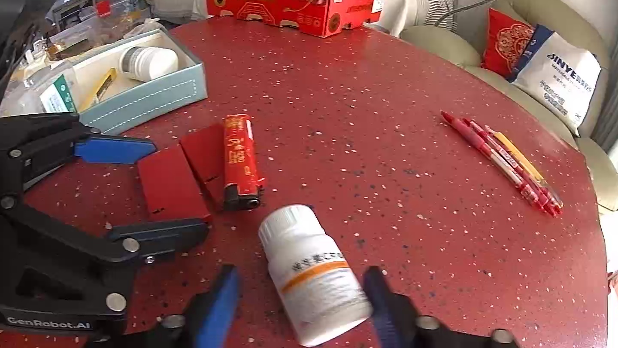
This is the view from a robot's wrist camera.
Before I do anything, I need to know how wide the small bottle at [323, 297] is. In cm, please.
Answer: roughly 3.1 cm
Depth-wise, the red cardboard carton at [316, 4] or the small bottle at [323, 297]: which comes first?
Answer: the small bottle
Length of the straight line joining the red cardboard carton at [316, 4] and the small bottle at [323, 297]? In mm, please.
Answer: roughly 395 mm
